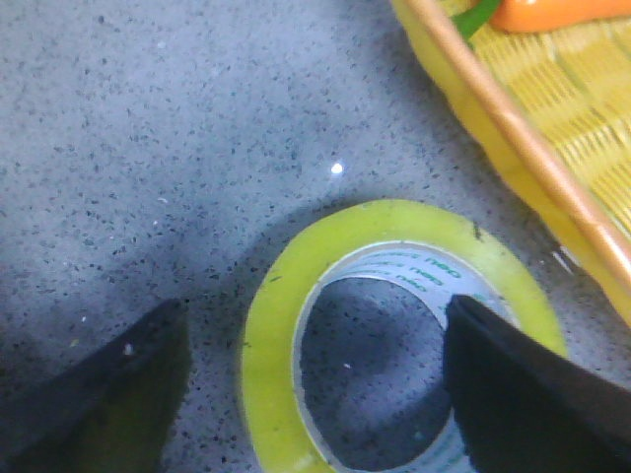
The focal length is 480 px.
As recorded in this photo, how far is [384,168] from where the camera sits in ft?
0.732

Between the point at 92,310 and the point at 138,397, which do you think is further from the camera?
the point at 92,310

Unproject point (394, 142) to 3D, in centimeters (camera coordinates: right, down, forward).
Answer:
(3.7, -3.5, 22.9)

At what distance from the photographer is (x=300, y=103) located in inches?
8.85

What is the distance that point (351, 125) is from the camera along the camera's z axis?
8.92 inches

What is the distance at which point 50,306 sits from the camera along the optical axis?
0.577 ft

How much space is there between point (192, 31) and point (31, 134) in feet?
0.272

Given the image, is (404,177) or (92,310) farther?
(404,177)

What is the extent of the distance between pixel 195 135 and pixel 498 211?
5.60 inches

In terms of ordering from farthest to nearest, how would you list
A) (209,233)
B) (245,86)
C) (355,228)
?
(245,86), (209,233), (355,228)

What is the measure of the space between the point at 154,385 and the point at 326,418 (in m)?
0.108

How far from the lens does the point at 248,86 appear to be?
22.2 centimetres

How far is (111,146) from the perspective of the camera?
0.199 m

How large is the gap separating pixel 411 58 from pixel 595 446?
8.42 inches

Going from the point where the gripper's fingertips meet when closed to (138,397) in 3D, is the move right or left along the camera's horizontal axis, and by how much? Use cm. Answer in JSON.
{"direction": "left", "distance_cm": 3.0}

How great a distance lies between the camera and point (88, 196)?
0.191m

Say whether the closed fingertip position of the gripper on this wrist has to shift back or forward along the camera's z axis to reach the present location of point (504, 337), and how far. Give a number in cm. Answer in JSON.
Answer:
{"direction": "back", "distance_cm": 2.1}

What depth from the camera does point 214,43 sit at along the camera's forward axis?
22.5 cm

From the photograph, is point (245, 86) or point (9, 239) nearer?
point (9, 239)

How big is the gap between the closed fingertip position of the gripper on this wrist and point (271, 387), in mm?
37

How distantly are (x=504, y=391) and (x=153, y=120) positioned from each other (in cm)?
17.3

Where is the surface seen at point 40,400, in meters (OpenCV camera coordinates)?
(-0.036, 0.024, 0.065)

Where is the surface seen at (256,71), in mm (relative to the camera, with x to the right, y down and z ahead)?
(-27, -67, 225)

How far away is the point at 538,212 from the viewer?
7.55 inches

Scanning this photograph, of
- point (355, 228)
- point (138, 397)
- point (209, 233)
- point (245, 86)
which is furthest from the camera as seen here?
point (245, 86)

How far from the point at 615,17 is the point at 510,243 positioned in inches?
5.79

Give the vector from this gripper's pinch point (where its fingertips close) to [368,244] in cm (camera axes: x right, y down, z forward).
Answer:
(1.8, -2.3, 4.8)
